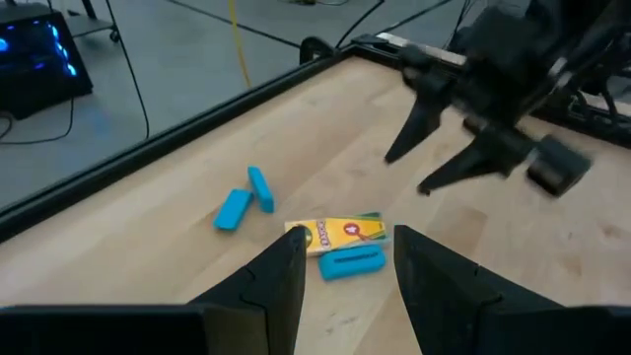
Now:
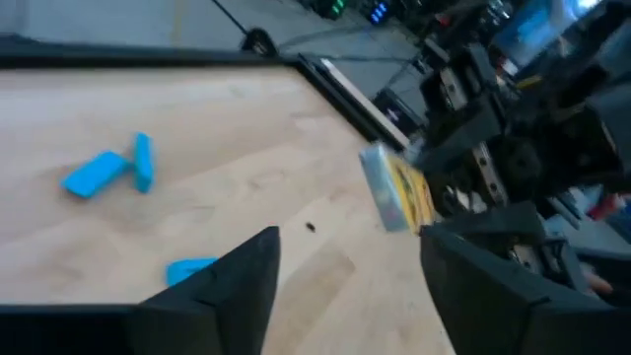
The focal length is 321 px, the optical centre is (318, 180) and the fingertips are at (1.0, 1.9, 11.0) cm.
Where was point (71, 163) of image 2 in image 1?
[214, 208]
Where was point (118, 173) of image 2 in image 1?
[248, 203]
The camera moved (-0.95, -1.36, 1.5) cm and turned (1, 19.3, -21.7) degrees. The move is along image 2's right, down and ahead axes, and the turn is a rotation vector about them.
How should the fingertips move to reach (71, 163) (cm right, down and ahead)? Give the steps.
In image 1: (214, 208)
Lens distortion: small
Without the rotation = (214, 208) rotated by (-1, -19.3, 21.7) degrees = (71, 148)
Disparity in y = 148 - 163 = -15 px
Pixels from centre = 148 - 180 = -32 px
Depth = (focal length × move down - pixels from centre × move ahead) / disparity = (321 × (-1.36) - (-32) × 1.5) / (-15) = (-436.56 - (-48)) / (-15) = -388.56 / (-15) = 25.9 cm
Right of the camera ≈ -20.2 cm
Down from the camera ≈ -1.4 cm
From the fingertips = (right, down, depth) - fingertips = (-20.2, -1.4, 25.9) - (1.0, 1.9, 11.0) = (-21.2, -3.3, 14.9) cm
If I closed now, would that point be between the fingertips? no
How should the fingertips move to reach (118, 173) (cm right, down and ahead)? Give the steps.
In image 1: (248, 203)
Lens distortion: small
Without the rotation = (248, 203) rotated by (-1, -19.3, 21.7) degrees = (118, 158)
Disparity in y = 158 - 173 = -15 px
Pixels from centre = 158 - 180 = -22 px
Depth = (focal length × move down - pixels from centre × move ahead) / disparity = (321 × (-1.36) - (-22) × 1.5) / (-15) = (-436.56 - (-33)) / (-15) = -403.56 / (-15) = 26.9 cm
Right of the camera = (x - centre x) × depth / focal length = (118 - 318) × 26.9 / 321 = -16.8 cm
Down from the camera = (y - centre y) × depth / focal length = (173 - 180) × 26.9 / 321 = -0.6 cm
From the fingertips = (right, down, depth) - fingertips = (-16.8, -0.6, 26.9) - (1.0, 1.9, 11.0) = (-17.8, -2.5, 15.9) cm
If I closed now, would that point be between the fingertips? no
